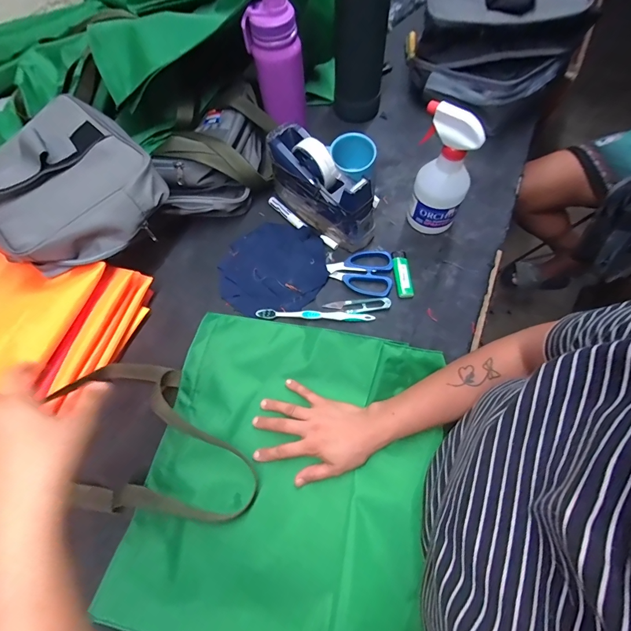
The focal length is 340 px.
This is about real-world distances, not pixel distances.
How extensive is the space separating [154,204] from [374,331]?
36.4cm

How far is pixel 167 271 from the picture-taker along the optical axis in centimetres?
56.0

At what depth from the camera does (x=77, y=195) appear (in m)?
0.443

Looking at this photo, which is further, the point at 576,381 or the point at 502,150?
the point at 502,150

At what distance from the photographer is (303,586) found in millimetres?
392

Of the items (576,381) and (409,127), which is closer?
(576,381)

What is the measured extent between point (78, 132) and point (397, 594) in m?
0.738

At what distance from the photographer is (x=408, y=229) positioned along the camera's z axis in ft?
1.901

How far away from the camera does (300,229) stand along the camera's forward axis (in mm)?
576

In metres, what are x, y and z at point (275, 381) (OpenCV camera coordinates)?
(-0.057, 0.095, 0.479)

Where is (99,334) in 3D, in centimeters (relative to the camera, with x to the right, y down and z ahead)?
(-29.6, 2.7, 46.1)

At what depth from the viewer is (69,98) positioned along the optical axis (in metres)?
0.538

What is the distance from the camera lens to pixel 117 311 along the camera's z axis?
0.479m

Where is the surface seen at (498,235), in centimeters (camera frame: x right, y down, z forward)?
(30.7, -13.3, 56.3)

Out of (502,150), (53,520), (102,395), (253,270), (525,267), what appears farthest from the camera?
(525,267)

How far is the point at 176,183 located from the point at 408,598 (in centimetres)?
66.8

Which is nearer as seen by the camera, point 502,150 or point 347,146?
point 347,146

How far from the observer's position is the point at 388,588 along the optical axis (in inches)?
14.72

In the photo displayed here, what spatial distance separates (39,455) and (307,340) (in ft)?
1.042

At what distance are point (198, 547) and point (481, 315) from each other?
0.495 m

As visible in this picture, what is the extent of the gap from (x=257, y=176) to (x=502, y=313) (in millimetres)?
1182

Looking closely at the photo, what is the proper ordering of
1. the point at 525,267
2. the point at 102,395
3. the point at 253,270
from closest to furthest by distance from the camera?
1. the point at 102,395
2. the point at 253,270
3. the point at 525,267

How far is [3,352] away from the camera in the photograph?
0.406m
